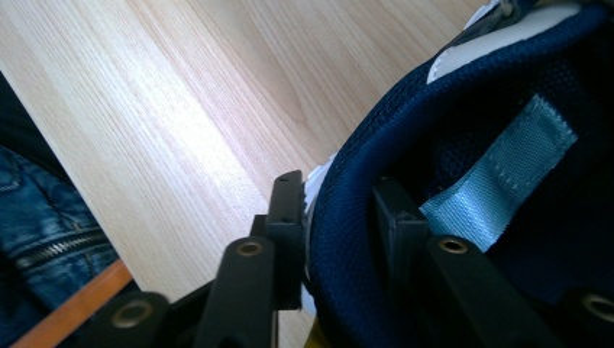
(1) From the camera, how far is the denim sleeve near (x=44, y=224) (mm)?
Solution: 211 millimetres.
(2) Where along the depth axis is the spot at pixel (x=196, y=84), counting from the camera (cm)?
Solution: 16.8 centimetres.
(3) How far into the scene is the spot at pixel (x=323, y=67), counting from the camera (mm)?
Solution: 161 millimetres.
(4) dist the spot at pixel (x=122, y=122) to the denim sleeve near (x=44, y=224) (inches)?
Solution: 4.2 inches.
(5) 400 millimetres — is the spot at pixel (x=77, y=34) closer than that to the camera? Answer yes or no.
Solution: Yes.
